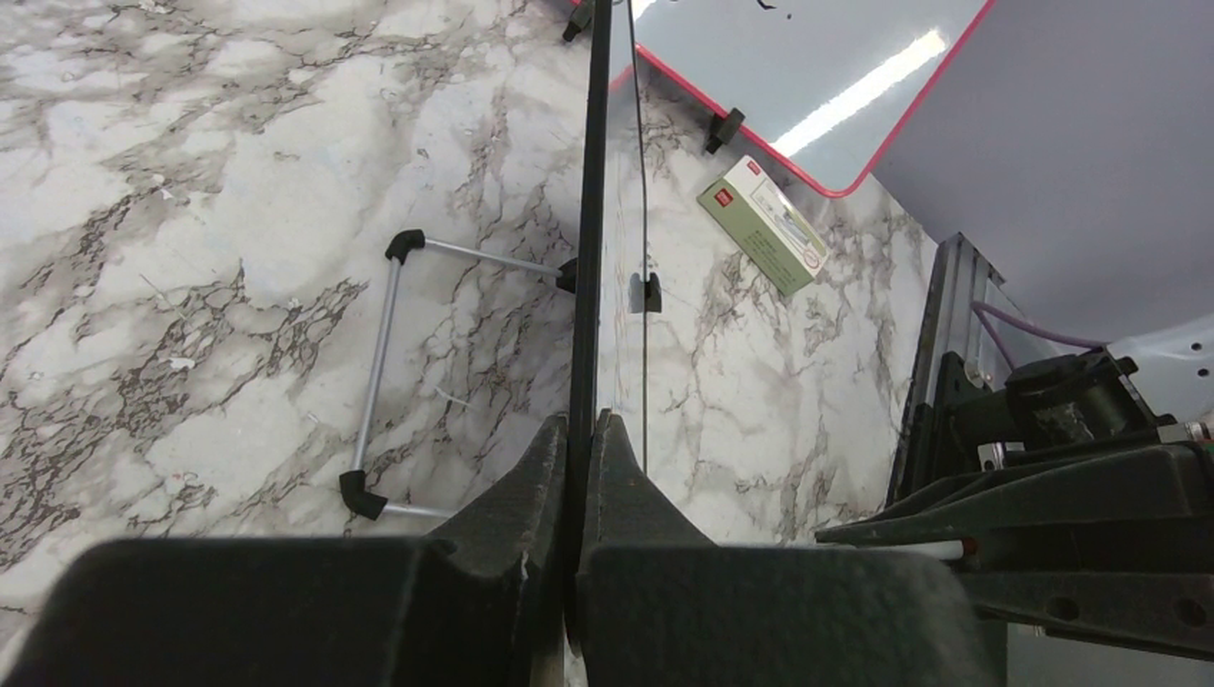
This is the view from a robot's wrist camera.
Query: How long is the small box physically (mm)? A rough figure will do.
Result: The estimate for the length of the small box is 107 mm.
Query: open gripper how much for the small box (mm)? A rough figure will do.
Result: The breadth of the small box is about 53 mm.
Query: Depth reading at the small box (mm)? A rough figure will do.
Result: The small box sits 489 mm from the camera.
